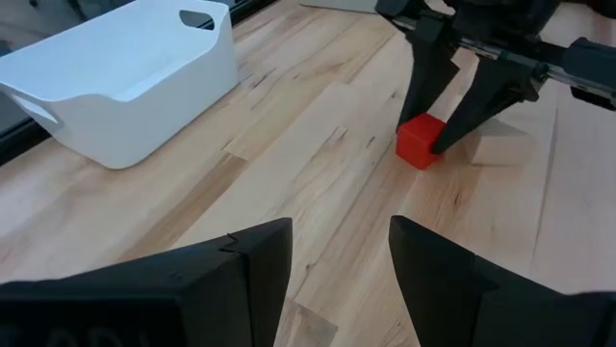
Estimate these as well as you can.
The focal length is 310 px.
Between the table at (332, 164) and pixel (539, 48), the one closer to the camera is pixel (539, 48).
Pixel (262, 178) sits 26.7 cm from the camera.
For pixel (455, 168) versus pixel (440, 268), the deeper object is pixel (455, 168).
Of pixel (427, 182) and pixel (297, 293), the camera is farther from pixel (427, 182).
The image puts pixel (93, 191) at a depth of 27.4 cm.
